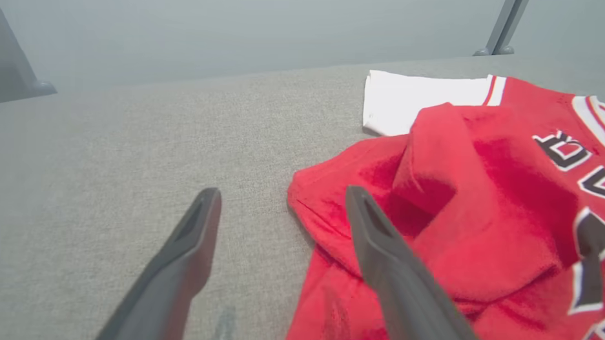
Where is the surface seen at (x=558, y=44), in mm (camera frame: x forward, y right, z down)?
(745, 603, -296)

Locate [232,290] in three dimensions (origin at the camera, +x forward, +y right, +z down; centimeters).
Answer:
(15.9, -3.5, 6.2)

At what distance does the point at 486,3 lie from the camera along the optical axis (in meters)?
0.636

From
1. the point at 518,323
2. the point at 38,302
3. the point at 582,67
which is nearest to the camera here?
the point at 518,323

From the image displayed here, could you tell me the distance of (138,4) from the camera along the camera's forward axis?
1.688ft

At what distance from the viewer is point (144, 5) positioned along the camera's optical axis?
20.39 inches

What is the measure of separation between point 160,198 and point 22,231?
84 millimetres

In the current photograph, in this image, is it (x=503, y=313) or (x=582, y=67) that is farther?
(x=582, y=67)

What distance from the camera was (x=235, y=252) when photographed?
174mm

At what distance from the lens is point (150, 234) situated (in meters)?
0.180

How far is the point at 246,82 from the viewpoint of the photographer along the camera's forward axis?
12.79 inches

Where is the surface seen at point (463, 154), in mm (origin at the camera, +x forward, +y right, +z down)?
(151, 76, -7)

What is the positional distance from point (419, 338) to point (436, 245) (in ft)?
0.281

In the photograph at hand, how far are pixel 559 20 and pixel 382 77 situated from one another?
657mm

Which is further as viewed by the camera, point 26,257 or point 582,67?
point 582,67

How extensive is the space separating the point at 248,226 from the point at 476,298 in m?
0.120

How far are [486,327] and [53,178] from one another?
0.886ft

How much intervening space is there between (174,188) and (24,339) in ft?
0.352

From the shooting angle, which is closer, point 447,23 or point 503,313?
point 503,313

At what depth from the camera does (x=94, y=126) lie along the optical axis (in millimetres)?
259

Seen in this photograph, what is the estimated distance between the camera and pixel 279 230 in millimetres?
186

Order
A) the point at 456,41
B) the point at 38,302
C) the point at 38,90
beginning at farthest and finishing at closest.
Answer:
1. the point at 456,41
2. the point at 38,90
3. the point at 38,302

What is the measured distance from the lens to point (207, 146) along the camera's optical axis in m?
0.241
